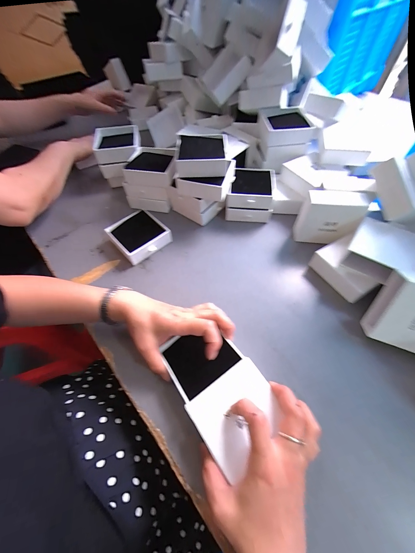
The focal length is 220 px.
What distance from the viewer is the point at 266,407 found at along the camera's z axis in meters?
0.24

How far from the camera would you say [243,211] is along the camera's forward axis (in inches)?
17.19

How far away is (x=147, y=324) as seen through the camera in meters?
0.27

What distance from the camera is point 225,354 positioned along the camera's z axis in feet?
0.92

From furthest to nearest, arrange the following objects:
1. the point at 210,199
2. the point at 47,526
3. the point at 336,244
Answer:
the point at 210,199 → the point at 336,244 → the point at 47,526

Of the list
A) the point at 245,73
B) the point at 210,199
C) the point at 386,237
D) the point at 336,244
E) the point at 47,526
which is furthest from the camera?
the point at 245,73

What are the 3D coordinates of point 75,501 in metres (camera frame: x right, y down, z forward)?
(-0.133, 0.227, 0.220)

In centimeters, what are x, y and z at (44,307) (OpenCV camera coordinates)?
(-21.4, 4.0, 28.5)

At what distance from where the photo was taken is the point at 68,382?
1.154 feet

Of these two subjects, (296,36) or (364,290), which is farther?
(296,36)

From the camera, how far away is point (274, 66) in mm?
403

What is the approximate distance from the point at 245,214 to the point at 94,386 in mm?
412

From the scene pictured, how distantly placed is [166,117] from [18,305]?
61.8 centimetres

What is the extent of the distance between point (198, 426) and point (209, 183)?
0.35m

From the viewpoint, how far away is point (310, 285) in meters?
0.38

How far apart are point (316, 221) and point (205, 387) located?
32.7cm

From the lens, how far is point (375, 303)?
31.6cm

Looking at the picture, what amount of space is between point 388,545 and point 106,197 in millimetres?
677

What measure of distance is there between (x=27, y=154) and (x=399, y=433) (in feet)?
2.78

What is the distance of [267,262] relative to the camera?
39.1 centimetres

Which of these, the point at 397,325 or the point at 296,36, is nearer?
the point at 397,325

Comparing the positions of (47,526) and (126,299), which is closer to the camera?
(47,526)

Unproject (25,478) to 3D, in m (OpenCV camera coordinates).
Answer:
(-0.144, 0.160, 0.173)
